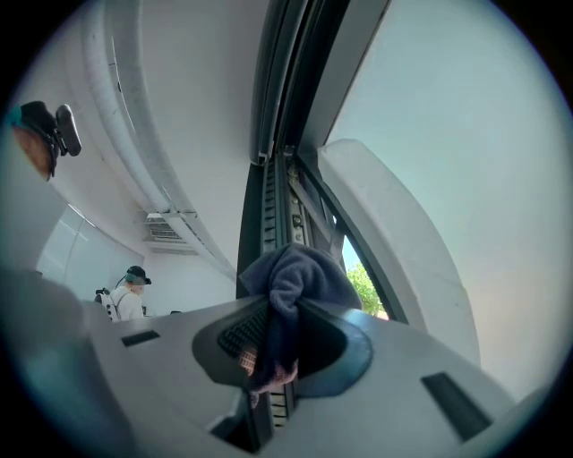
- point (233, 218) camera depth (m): 0.574
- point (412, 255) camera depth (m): 0.125
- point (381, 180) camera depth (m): 0.147
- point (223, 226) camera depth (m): 0.626
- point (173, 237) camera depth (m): 2.451
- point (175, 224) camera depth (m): 0.931
